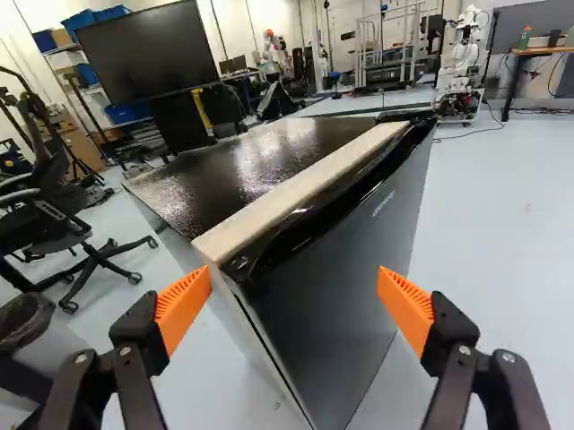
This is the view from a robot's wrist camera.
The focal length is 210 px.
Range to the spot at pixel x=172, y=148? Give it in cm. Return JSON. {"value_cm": 330.1}
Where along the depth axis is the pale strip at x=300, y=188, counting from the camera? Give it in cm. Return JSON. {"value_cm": 25.3}
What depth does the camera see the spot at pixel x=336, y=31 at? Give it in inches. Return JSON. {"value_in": 290.7}
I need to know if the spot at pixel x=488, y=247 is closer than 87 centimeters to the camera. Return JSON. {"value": false}
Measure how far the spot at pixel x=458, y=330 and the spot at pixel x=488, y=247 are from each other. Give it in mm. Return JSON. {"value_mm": 1353}
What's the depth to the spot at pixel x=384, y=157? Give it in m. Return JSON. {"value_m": 0.317}
